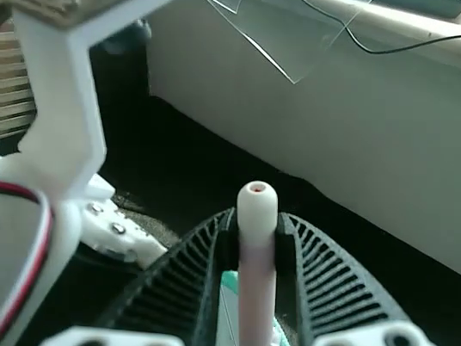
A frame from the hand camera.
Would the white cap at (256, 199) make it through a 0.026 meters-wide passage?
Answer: yes
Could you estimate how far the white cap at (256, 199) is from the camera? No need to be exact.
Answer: around 12 centimeters
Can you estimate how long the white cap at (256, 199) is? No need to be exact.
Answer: around 2 centimeters
